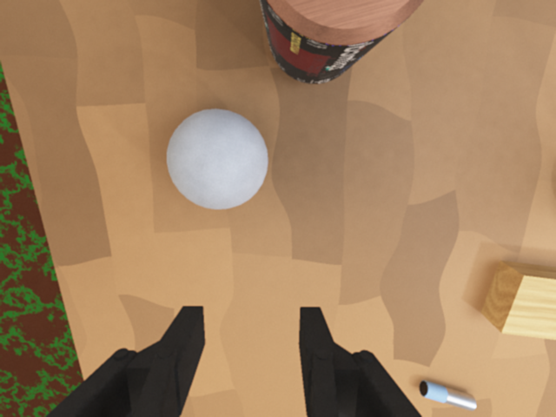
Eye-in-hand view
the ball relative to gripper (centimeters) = left: 2, up: 7 and forward: 5
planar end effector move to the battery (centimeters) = right: 17 and down: 15
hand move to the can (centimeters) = right: 3, up: 12 and back: 1
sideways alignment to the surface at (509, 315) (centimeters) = right: 20
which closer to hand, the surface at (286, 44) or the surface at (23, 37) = surface at (286, 44)
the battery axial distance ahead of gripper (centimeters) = 10
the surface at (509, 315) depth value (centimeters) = 24
